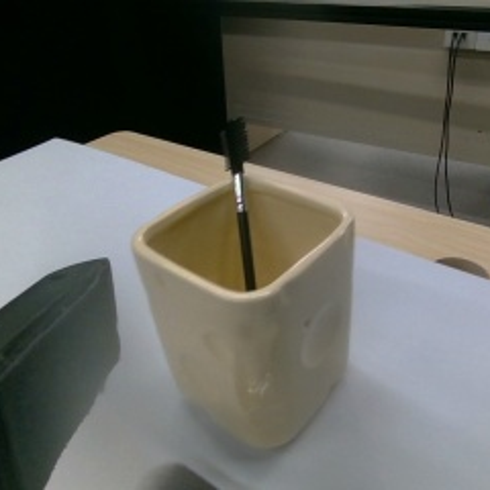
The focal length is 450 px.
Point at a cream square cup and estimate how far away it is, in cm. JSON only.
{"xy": [256, 341], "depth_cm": 17.4}
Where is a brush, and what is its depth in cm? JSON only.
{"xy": [233, 135], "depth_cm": 23.1}
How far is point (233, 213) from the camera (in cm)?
24.6
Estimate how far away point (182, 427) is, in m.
0.240
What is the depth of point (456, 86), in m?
1.293
